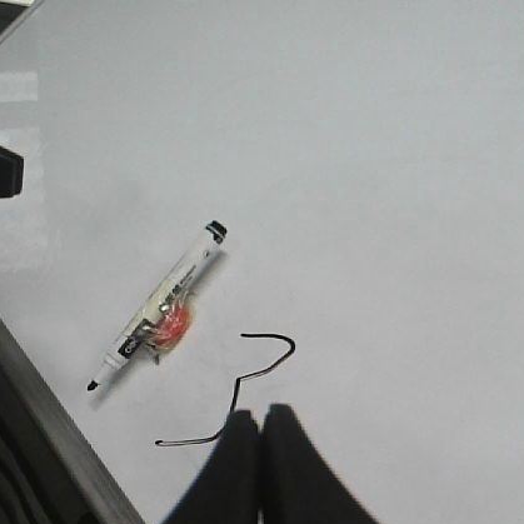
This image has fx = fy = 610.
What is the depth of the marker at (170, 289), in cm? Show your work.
True span ≈ 13.7 cm
Endpoints: (89, 390), (222, 226)
Apparent span = √((222 − 89)² + (390 − 226)²) = 211 px
Distance from the camera = focal length × true span / apparent span = 610 × 13.7 / 211 = 39.6 cm
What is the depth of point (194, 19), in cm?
62.4
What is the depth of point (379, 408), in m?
0.32
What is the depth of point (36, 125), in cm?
66.6
